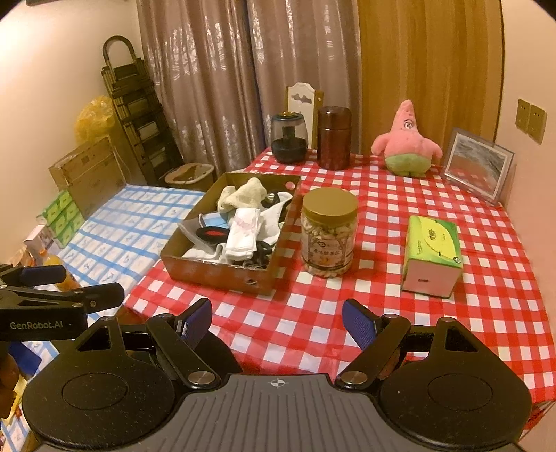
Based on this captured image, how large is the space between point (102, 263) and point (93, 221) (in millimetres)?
503

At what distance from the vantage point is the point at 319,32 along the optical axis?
125.5 centimetres

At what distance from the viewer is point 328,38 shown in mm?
1253

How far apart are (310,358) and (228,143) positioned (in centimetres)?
202.2

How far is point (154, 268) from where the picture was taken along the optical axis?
0.52 meters

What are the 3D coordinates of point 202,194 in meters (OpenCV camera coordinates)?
(-0.396, -0.245, 1.327)

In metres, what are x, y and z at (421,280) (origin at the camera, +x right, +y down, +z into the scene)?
(0.242, 0.067, 0.383)

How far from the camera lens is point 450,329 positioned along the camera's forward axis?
0.240ft

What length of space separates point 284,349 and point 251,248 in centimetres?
19.4

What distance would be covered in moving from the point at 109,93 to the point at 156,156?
787mm

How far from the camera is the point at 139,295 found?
0.46 metres

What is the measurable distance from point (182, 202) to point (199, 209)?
0.78m

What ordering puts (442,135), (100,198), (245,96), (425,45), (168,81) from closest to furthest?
(425,45) < (442,135) < (100,198) < (245,96) < (168,81)

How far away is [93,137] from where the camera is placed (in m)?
1.45

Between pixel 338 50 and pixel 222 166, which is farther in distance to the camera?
pixel 222 166

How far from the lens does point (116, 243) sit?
1084 mm

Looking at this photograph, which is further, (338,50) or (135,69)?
(135,69)

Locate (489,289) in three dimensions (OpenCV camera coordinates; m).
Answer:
(0.415, 0.096, 0.374)

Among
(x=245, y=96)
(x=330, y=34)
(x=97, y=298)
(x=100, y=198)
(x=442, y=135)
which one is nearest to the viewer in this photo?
(x=97, y=298)

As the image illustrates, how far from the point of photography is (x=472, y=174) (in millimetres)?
605

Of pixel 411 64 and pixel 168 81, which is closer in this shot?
pixel 411 64

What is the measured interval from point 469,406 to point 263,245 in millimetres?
474

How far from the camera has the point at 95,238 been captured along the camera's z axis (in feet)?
3.75
